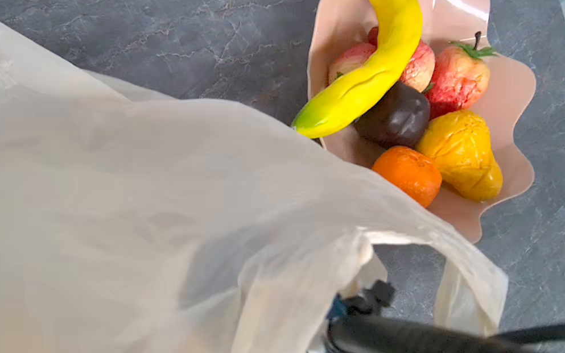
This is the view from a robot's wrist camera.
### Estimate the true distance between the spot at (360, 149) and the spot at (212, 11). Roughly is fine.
Straight-line distance, the spot at (360, 149) to the spot at (212, 11): 19 centimetres.

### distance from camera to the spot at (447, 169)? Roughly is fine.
Along the camera's viewing axis, the spot at (447, 169) is 39 centimetres out.

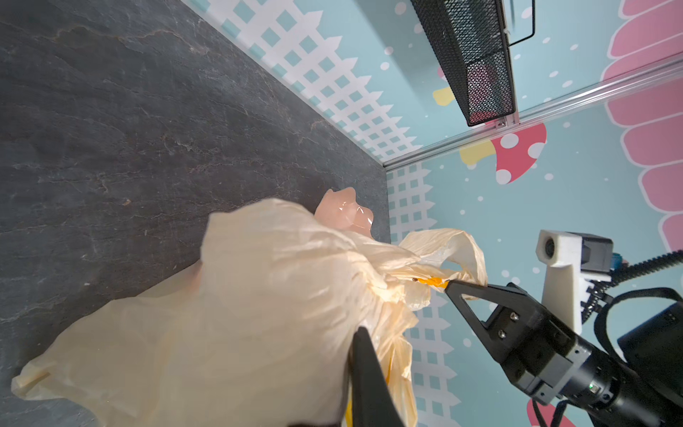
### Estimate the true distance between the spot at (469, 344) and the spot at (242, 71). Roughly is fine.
Straight-line distance, the spot at (469, 344) to the spot at (242, 71): 84 centimetres.

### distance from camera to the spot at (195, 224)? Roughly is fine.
Along the camera's viewing axis, the spot at (195, 224) is 35 centimetres out.

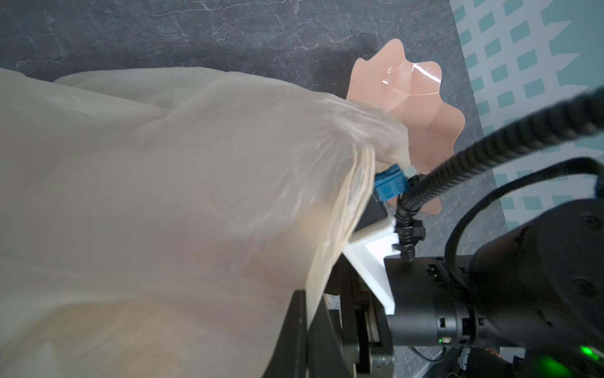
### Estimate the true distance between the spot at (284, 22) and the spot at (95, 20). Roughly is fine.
Straight-line distance, the spot at (284, 22) to the spot at (95, 20): 23 centimetres.

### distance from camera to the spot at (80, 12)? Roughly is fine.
Along the camera's viewing axis, the spot at (80, 12) is 22 centimetres out.

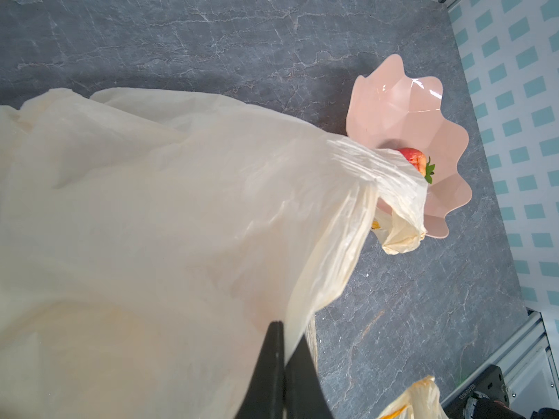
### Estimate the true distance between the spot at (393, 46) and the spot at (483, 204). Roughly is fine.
Straight-line distance, the spot at (393, 46) to the spot at (483, 204): 37 centimetres.

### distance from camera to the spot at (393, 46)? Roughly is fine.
Along the camera's viewing axis, the spot at (393, 46) is 45 centimetres out.

